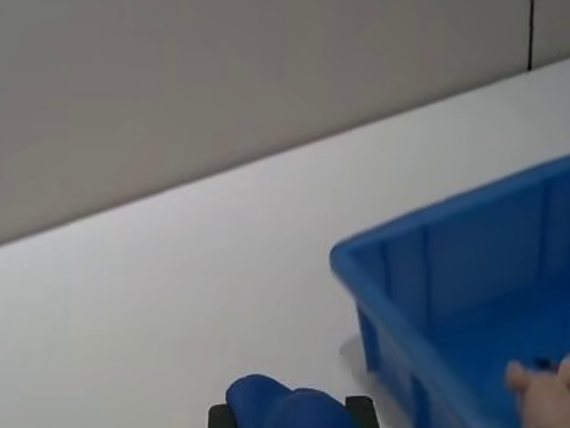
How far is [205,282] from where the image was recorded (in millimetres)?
391

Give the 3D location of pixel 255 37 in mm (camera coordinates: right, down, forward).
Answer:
(-26, -152, 499)

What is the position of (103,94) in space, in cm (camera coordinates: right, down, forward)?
(-15.1, -9.9, 47.4)

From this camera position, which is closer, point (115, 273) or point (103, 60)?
point (115, 273)

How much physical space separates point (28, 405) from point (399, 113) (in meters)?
0.426

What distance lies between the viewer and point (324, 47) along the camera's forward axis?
525mm

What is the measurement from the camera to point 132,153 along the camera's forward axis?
0.504 m

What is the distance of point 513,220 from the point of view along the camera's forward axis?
30.2cm

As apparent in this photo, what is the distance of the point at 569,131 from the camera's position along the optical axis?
1.583 feet

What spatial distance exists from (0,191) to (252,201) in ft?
0.697

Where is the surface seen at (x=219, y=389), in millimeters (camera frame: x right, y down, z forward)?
(-36, 95, 311)

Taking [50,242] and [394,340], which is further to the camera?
[50,242]

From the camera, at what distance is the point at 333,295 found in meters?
0.361

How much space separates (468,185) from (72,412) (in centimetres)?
31.2

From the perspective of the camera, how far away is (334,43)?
526mm

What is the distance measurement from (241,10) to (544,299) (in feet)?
1.070

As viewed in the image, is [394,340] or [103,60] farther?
[103,60]

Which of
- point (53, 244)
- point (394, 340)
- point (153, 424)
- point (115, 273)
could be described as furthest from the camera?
point (53, 244)

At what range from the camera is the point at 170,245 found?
1.432ft

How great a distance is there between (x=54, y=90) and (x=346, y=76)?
0.848ft

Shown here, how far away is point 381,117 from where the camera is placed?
0.579 m

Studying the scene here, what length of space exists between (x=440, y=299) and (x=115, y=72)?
0.319 m

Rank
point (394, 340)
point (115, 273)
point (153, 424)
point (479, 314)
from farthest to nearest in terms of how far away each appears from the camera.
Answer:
point (115, 273), point (479, 314), point (153, 424), point (394, 340)
